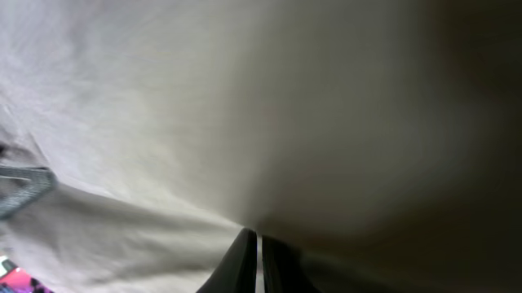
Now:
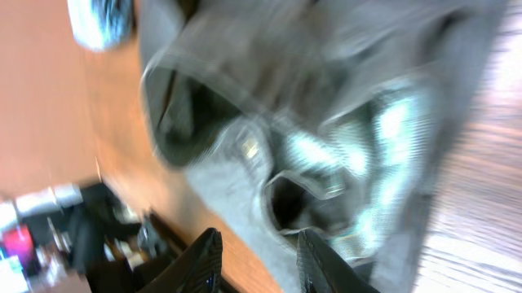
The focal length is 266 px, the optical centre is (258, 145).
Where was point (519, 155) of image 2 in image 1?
out of view
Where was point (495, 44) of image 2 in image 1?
out of view
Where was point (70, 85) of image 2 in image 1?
out of view
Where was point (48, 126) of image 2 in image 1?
out of view
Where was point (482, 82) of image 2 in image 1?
out of view
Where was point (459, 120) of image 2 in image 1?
out of view
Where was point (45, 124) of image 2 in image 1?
out of view
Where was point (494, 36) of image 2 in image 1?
out of view
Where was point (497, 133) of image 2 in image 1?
out of view
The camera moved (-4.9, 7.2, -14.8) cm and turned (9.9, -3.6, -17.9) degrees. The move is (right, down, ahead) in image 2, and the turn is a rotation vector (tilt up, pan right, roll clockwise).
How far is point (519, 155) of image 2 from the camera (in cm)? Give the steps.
Same point in image 1: out of view, so can't triangulate
Estimated depth ≈ 14.5 cm
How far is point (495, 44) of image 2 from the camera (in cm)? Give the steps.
Same point in image 1: out of view, so can't triangulate
Estimated depth ≈ 14.5 cm
